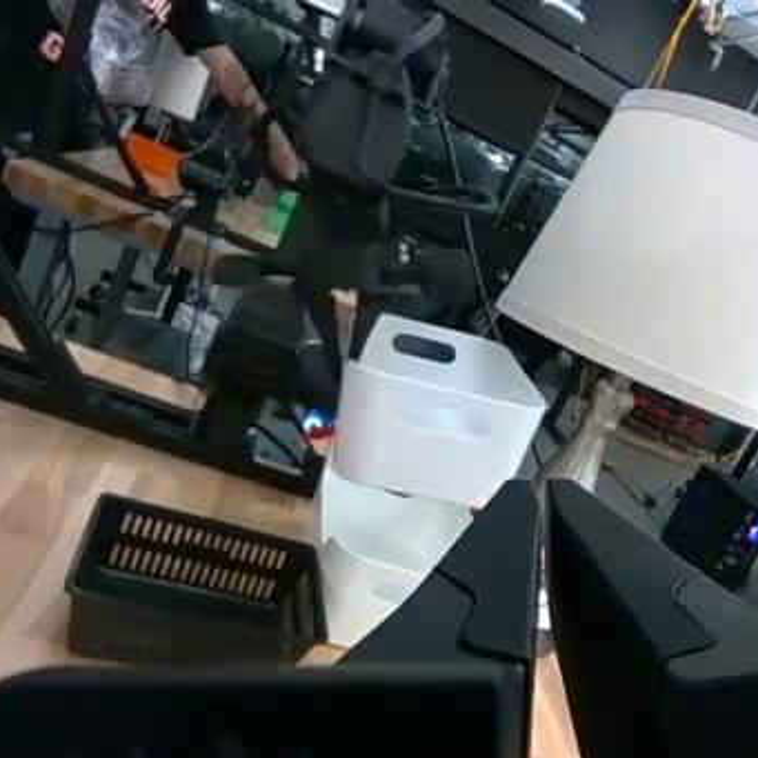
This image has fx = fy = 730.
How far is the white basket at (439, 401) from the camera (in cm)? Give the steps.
Actual size ≈ 12.2 cm
Edges: (341, 391), (529, 437)
Apparent size = √((529 - 341)² + (437 - 391)²) = 194 px
Distance from the camera = focal length × actual size / apparent size = 730 × 12.2 / 194 = 45.9 cm
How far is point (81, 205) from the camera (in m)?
1.496
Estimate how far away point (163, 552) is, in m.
0.500
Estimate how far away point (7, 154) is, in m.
1.506
